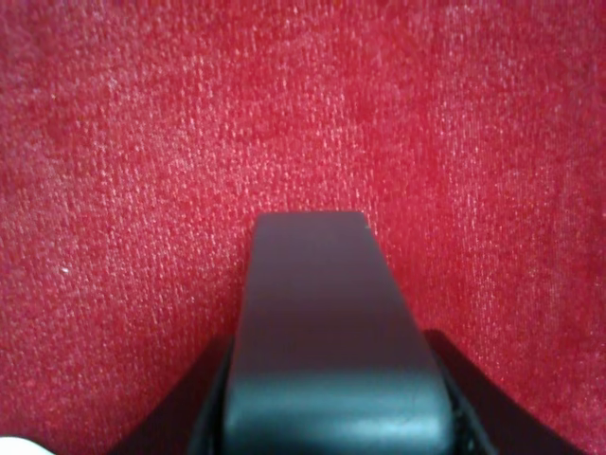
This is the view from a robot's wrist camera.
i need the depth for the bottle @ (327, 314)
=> Approx. 4.4 inches
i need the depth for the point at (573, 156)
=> Approx. 7.6 inches
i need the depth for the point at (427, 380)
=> Approx. 3.7 inches
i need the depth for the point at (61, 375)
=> Approx. 7.9 inches
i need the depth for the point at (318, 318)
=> Approx. 4.3 inches
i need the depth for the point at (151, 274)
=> Approx. 7.6 inches
